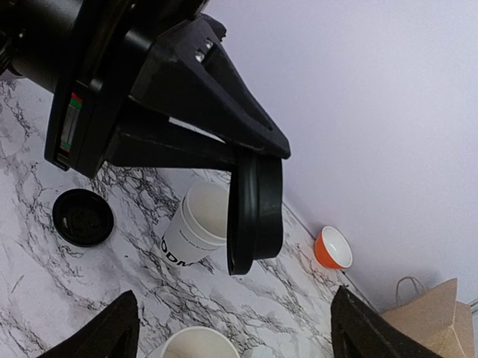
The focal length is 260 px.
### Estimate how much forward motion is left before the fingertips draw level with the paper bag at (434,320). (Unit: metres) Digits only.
0.086

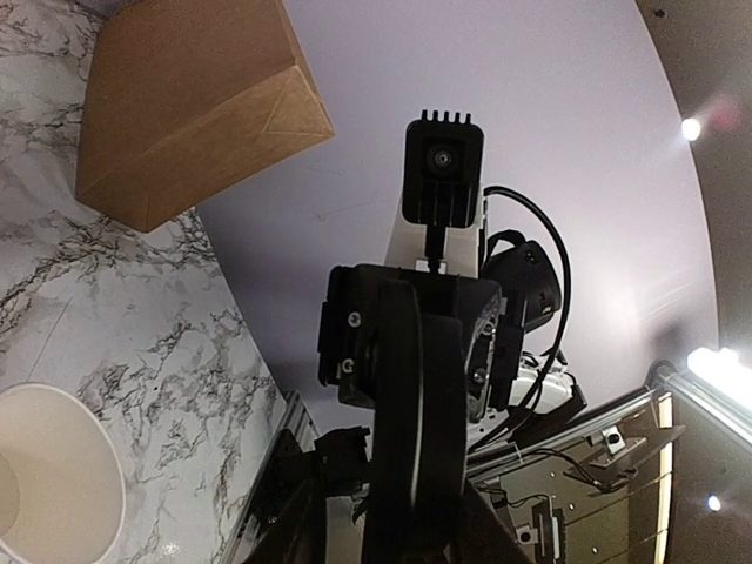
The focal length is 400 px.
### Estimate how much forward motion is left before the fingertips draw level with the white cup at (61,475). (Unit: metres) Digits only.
0.033

